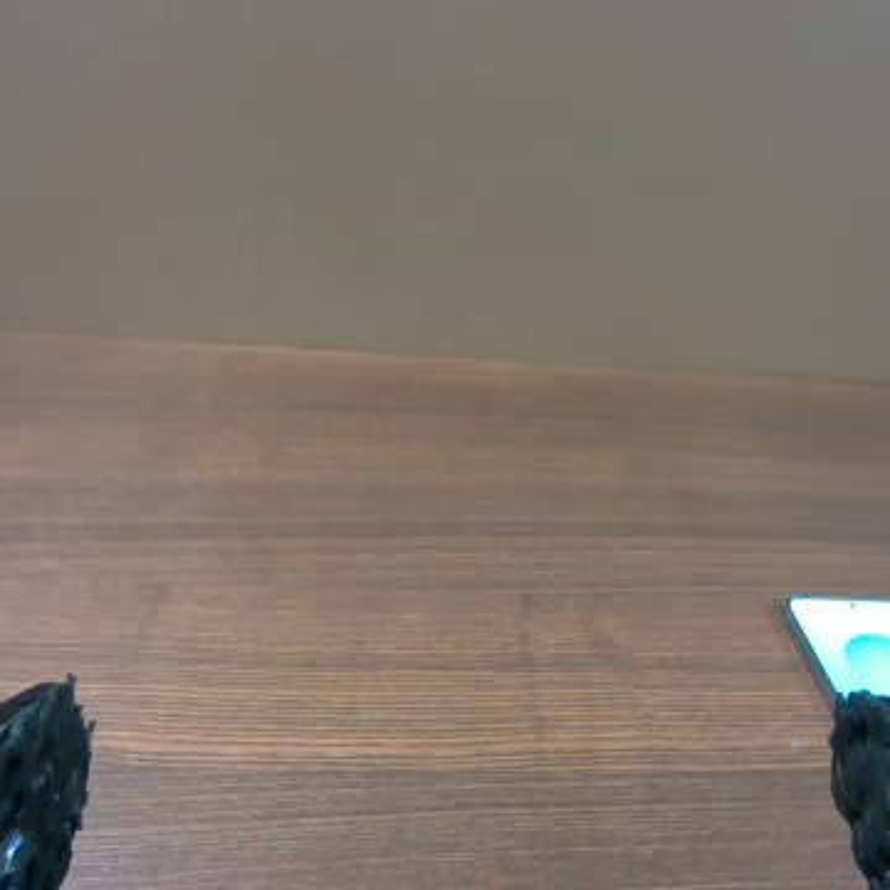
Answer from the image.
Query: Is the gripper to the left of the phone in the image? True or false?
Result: True.
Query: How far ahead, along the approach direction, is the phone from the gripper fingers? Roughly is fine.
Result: 22cm.
